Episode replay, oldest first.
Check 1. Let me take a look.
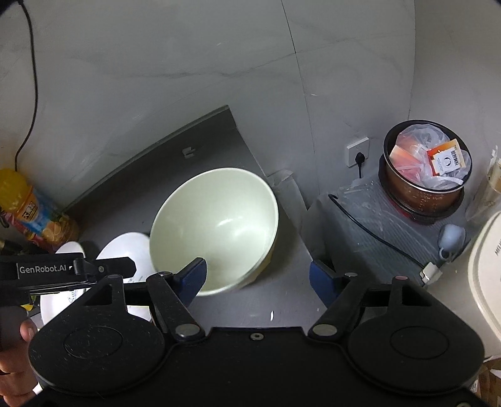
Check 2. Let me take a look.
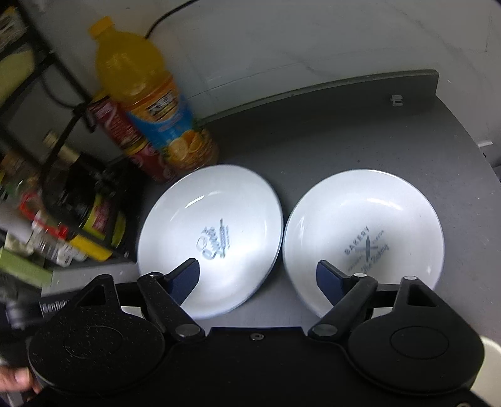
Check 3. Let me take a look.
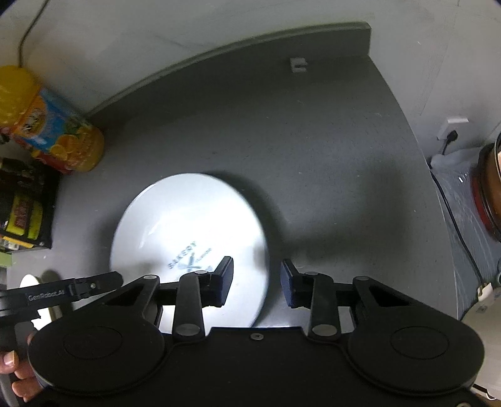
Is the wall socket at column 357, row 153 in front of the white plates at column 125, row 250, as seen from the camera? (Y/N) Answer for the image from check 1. N.
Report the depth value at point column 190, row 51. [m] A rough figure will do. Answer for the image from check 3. 0.25
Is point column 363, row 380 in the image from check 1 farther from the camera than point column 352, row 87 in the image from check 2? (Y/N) N.
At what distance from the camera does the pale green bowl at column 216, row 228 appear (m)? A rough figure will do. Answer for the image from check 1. 0.30
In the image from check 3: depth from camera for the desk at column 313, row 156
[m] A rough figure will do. 0.22
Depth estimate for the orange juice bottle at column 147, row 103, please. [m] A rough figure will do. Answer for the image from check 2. 0.24
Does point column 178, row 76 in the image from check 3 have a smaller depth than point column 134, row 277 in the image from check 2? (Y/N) Y.
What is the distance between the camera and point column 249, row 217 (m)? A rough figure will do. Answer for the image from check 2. 0.29
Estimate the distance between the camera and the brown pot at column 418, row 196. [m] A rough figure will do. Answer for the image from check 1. 0.40
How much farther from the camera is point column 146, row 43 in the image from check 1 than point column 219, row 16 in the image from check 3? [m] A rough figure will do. 0.07
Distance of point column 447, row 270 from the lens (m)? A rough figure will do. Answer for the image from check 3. 0.15
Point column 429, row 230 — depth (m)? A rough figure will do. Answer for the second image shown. 0.19
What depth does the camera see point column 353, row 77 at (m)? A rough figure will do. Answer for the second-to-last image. 0.32
